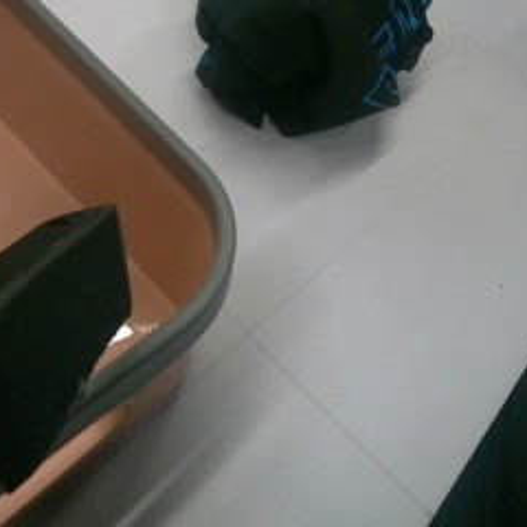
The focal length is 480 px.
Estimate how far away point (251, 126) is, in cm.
27.2
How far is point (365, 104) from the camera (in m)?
0.26
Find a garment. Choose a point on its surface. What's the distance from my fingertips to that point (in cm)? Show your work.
Where the fingertips would meet: pixel (357, 243), depth ≈ 10.8 cm
Garment: pixel (310, 55), depth ≈ 22.3 cm
Ahead = object depth − fingertip depth = 22.3 − 10.8 = 11.5 cm
Right of the fingertips ≈ -1.7 cm
Down from the fingertips ≈ -9.3 cm
Total distance = √(ahead² + right² + down²) = √(11.5² + (-1.7)² + (-9.3)²) = 14.9 cm
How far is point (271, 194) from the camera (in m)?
0.25
